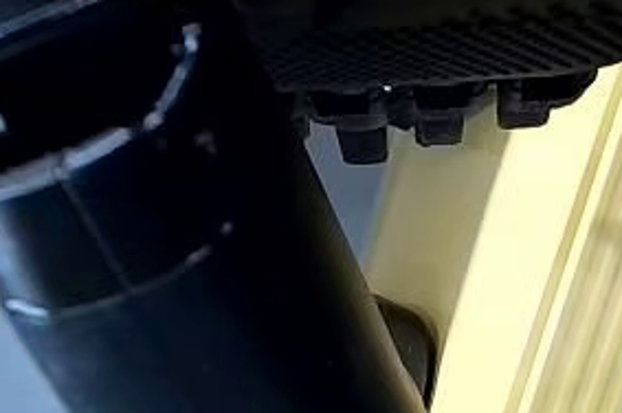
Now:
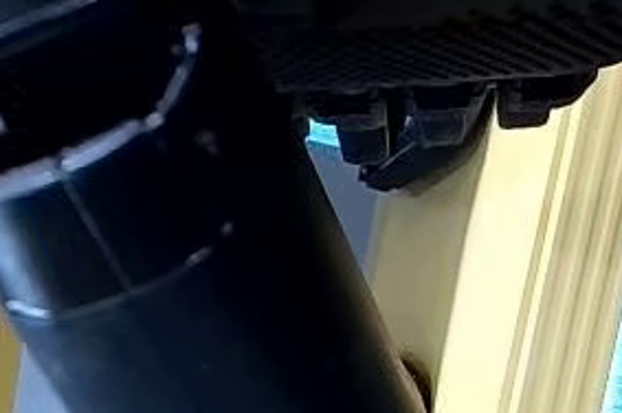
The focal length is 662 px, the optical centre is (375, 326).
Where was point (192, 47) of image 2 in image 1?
on the gripper
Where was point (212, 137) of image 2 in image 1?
on the gripper
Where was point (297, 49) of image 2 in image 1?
on the gripper
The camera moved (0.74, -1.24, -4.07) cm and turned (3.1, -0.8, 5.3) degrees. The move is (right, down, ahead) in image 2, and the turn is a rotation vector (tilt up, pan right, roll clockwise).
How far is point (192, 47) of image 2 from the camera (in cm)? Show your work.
In image 1: it moves with the camera, so can't triangulate
Depth by eye ≈ 6.3 cm
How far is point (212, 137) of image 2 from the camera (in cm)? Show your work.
In image 1: it moves with the camera, so can't triangulate
Depth by eye ≈ 6.3 cm
